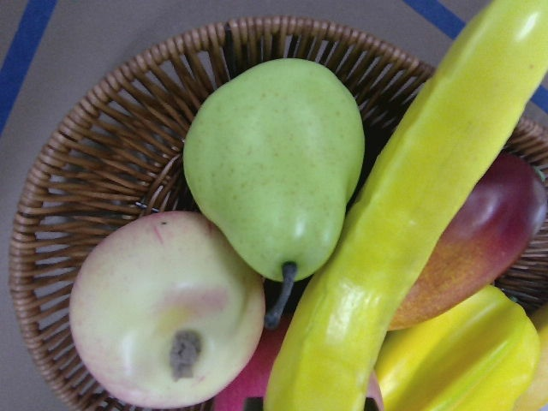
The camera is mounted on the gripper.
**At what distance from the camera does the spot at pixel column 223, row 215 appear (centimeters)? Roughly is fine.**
14 centimeters

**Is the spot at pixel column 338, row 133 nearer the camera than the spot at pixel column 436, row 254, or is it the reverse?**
the spot at pixel column 338, row 133

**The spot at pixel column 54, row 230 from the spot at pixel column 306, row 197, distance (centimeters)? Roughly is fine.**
11 centimeters

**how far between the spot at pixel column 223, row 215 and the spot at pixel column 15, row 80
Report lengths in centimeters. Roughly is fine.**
12 centimeters

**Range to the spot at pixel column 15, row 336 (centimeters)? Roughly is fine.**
22 centimeters

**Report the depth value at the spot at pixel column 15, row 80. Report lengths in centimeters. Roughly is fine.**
18 centimeters

